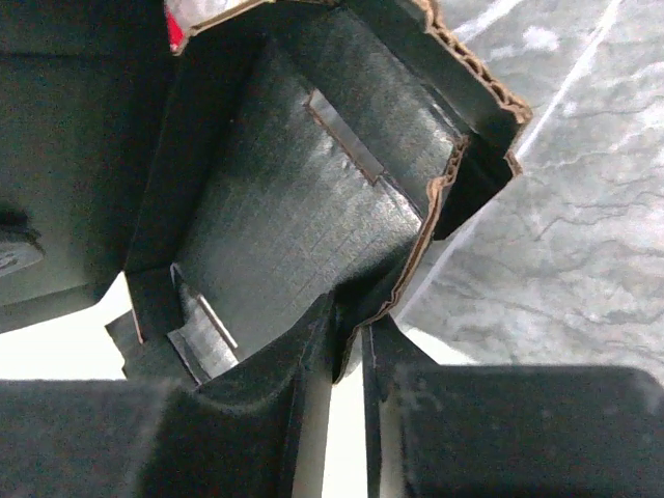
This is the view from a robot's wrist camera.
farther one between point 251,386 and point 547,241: point 547,241
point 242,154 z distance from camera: 15.2cm
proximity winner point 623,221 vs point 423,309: point 623,221
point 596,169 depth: 10.8cm
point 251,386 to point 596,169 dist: 9.6cm
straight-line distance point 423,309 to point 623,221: 6.5cm
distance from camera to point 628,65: 9.8cm
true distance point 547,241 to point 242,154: 9.9cm
